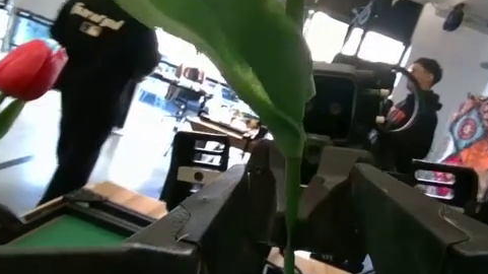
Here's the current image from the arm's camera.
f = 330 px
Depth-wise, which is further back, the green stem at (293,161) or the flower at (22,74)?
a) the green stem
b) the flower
b) the flower

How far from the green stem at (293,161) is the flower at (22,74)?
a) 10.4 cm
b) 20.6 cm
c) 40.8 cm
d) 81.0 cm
b) 20.6 cm

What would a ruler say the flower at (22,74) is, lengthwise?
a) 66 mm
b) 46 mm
b) 46 mm

